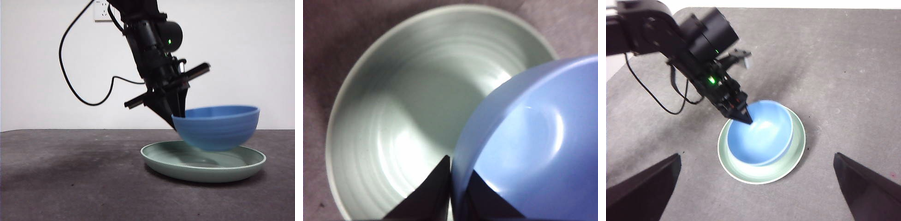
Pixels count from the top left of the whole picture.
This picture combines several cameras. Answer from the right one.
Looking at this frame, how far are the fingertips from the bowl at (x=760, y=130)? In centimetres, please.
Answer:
34.9cm.
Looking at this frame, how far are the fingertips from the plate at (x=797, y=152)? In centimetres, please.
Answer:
33.6cm.
